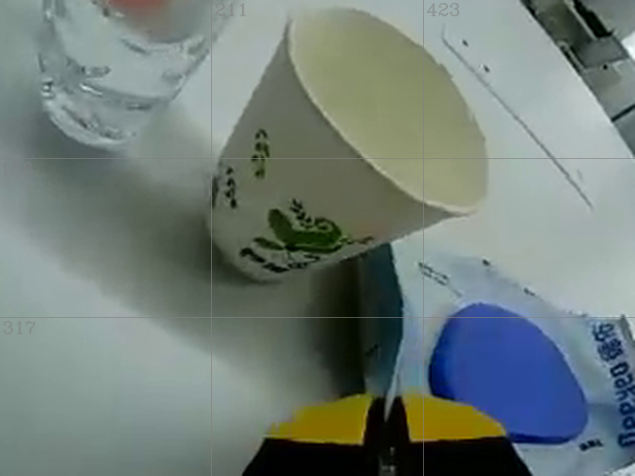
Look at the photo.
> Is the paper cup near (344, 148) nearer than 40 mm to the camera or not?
Nope
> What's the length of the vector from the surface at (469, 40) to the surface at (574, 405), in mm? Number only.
387
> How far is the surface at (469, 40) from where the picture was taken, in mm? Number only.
417
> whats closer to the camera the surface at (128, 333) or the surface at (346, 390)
surface at (128, 333)
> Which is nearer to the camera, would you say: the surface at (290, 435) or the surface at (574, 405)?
surface at (290, 435)
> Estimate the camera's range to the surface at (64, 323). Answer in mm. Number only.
113
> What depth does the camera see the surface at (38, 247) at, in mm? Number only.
116
